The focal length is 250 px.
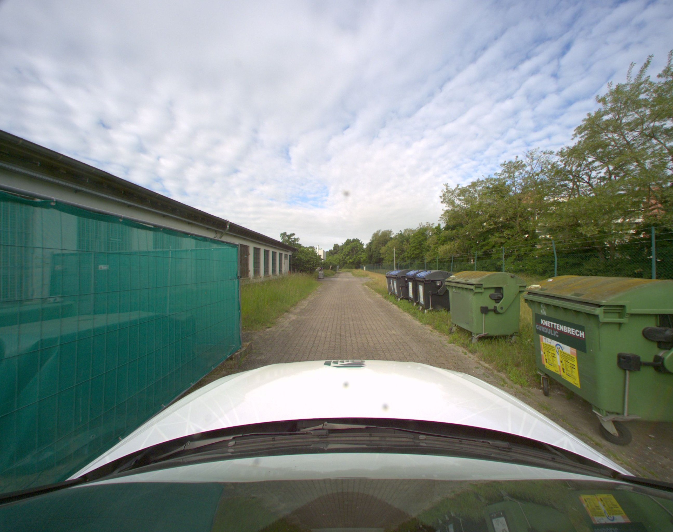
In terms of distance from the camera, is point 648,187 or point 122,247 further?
point 648,187

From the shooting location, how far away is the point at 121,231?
6.73 feet

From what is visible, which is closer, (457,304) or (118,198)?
(457,304)

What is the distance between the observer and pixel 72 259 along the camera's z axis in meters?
1.68

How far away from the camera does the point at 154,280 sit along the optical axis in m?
2.42

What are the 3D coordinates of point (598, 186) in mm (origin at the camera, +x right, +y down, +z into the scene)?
(15110, -4497, 14767)

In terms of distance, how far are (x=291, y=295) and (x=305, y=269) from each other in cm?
1944

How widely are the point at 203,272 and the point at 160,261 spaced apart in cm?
84

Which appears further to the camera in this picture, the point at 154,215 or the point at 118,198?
the point at 154,215

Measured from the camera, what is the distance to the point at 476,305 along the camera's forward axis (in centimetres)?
479

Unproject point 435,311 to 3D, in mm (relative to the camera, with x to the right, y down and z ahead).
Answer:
(2917, 1417, 7782)

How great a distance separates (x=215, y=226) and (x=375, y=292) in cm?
1040

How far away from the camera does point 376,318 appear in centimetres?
765

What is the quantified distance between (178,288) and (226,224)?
1160 cm

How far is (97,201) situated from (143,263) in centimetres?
688

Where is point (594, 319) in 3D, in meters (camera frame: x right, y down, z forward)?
(2.24, 0.48, 2.23)

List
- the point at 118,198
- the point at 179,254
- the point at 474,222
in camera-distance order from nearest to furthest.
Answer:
1. the point at 179,254
2. the point at 118,198
3. the point at 474,222

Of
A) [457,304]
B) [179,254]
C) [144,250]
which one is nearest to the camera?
[144,250]

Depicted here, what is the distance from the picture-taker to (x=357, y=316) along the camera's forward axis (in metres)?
8.13

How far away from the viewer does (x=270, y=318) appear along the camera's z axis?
24.7 ft

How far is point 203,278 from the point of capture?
130 inches

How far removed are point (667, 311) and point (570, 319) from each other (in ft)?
2.01

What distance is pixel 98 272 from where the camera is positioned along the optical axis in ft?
6.13
